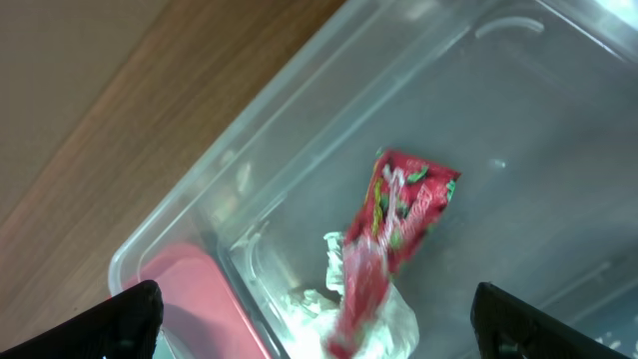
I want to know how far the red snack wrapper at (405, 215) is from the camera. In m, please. 0.176 metres
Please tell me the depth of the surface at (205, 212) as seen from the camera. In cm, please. 20.5 centimetres
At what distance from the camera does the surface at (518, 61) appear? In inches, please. 8.2 inches
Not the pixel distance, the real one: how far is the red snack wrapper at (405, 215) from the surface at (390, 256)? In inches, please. 1.0 inches
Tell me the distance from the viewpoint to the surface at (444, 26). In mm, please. 217 millimetres
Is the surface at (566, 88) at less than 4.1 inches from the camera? nope
